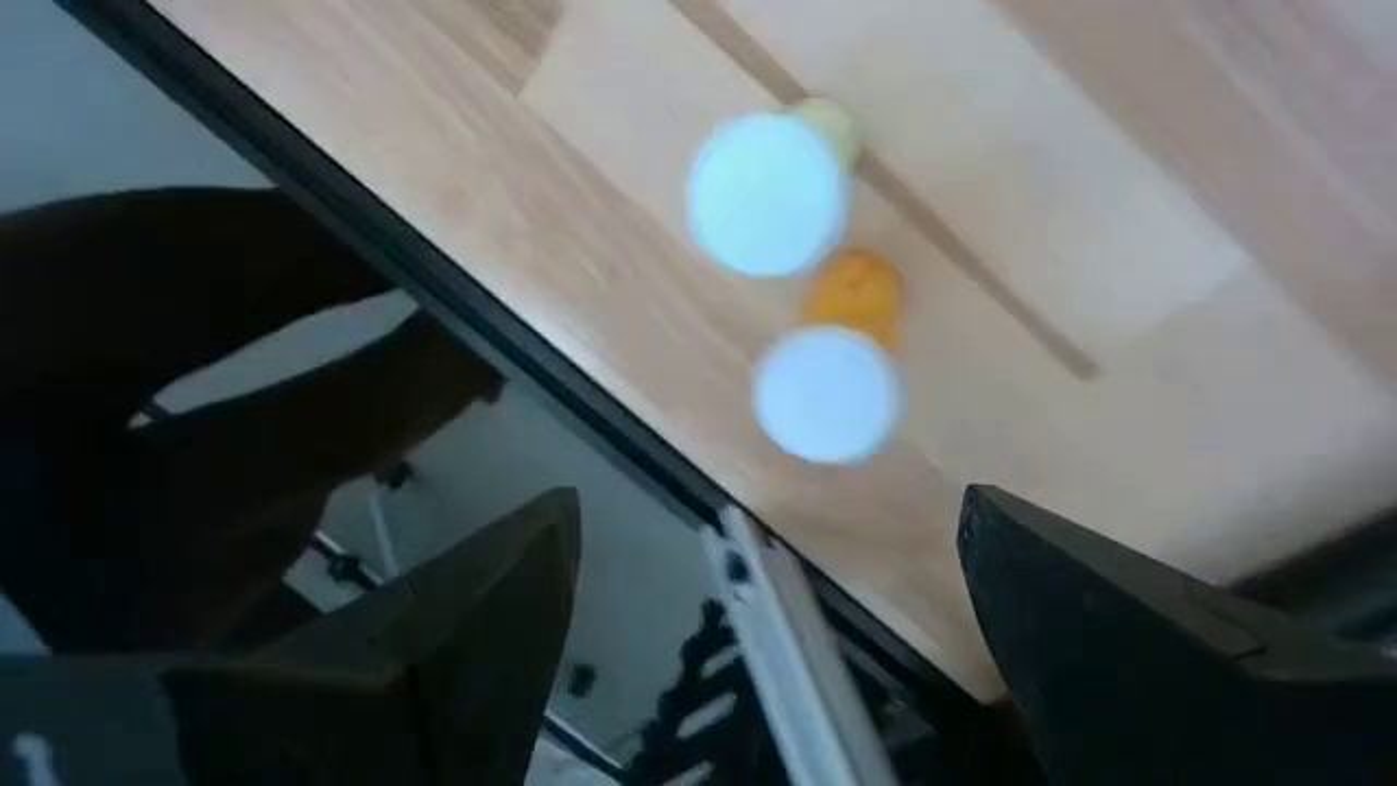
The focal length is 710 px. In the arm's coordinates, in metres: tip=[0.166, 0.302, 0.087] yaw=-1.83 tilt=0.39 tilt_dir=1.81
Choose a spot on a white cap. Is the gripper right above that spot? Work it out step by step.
White cap: at (826, 389)
Where the gripper would land: (808, 433)
Offset right in the picture ≈ 0.002 m
Offset up in the picture ≈ 0.009 m
Picture right, in the arm's axes = (cos(yaw), sin(yaw)) = (cos(-1.83), sin(-1.83)) = (-0.256, -0.967)
Picture up, in the arm's axes = (-sin(yaw), cos(yaw)) = (0.967, -0.256)
Move = offset right * picture right + offset up * picture up = 0.002 * (-0.256, -0.967) + 0.009 * (0.967, -0.256) = (0.008, -0.004) m
Goal = tip + move = (0.166, 0.302) + (0.008, -0.004) = (0.174, 0.298) m
Length of the move = sqrt(0.008^2 + (-0.004)^2) = 0.009 m
Lined up (within 0.02 m)? 0.009 < 0.02, so yes
